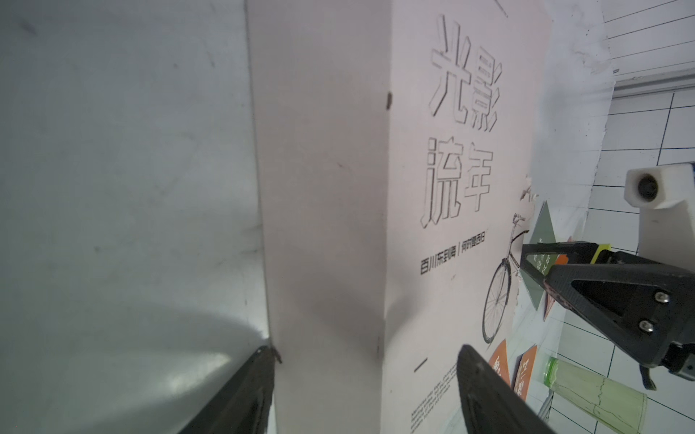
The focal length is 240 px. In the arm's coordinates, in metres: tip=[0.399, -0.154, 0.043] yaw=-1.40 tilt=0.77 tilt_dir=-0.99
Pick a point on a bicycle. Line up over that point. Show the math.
Bicycle: pixel (493, 312)
Going straight down, the gripper lands at: (359, 355)
Error right in the image ≈ 0.132 m
Error up in the image ≈ -0.034 m (as if seen from straight overhead; perspective puts the point's pixel above the landing spot)
Image right, in the arm's axes = (cos(yaw), sin(yaw)) = (cos(-1.40), sin(-1.40)) = (0.170, -0.985)
Image up, in the arm's axes = (-sin(yaw), cos(yaw)) = (0.985, 0.170)
Move = error right × image right + error up × image up = 0.132 × (0.170, -0.985) + (-0.034) × (0.985, 0.170) = (-0.011, -0.136) m
New position = tip + move = (0.399, -0.154) + (-0.011, -0.136) = (0.388, -0.290) m
Distance to move = √((-0.011)² + (-0.136)²) = 0.136 m
Lined up already (within 0.02 m)? 0.136 ≥ 0.02, so no
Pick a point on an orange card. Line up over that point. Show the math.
Orange card: pixel (525, 369)
Going straight down, the gripper lands at: (359, 355)
Error right in the image ≈ 0.366 m
Error up in the image ≈ -0.231 m
Image right, in the arm's axes = (cos(yaw), sin(yaw)) = (cos(-1.40), sin(-1.40)) = (0.170, -0.985)
Image up, in the arm's axes = (-sin(yaw), cos(yaw)) = (0.985, 0.170)
Move = error right × image right + error up × image up = 0.366 × (0.170, -0.985) + (-0.231) × (0.985, 0.170) = (-0.165, -0.400) m
New position = tip + move = (0.399, -0.154) + (-0.165, -0.400) = (0.234, -0.554) m
Distance to move = √((-0.165)² + (-0.400)²) = 0.433 m
Lined up already (within 0.02 m)? 0.433 ≥ 0.02, so no
